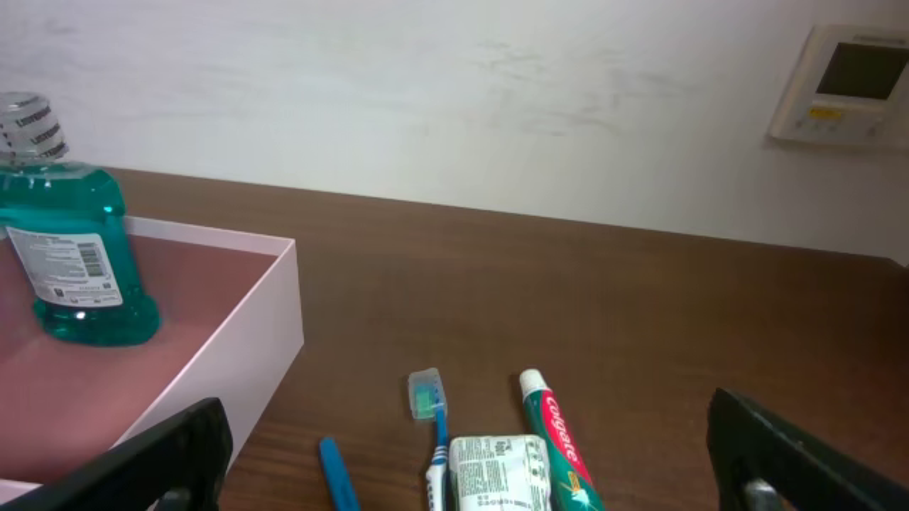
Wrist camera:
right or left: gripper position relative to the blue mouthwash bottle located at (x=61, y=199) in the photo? Right.
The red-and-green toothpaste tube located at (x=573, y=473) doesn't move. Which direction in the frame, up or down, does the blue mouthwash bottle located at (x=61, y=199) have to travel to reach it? Down.
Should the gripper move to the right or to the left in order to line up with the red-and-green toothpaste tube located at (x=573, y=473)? Right.
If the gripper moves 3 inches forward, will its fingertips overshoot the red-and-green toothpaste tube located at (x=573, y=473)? No.
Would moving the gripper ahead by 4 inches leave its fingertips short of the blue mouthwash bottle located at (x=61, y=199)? Yes.
